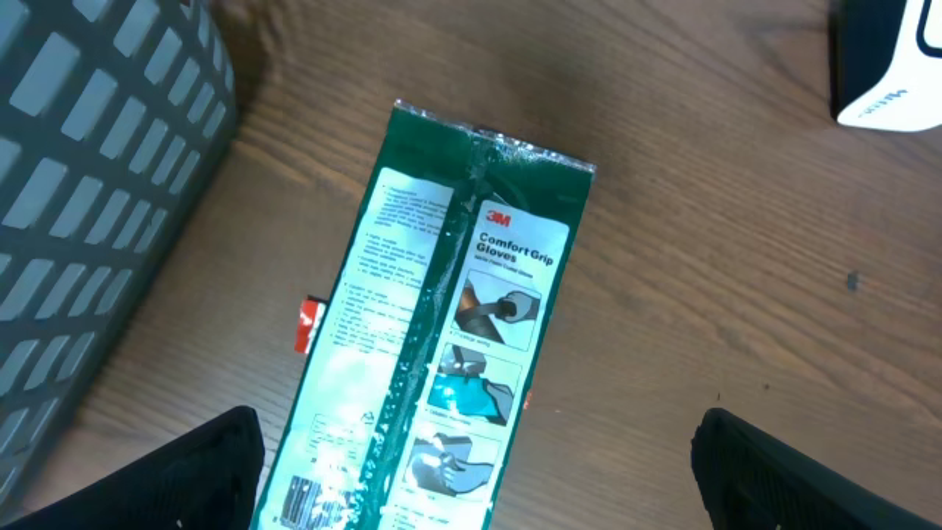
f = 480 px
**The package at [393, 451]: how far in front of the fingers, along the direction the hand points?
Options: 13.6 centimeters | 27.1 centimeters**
13.6 centimeters

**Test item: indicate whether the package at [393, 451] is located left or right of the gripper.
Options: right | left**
left

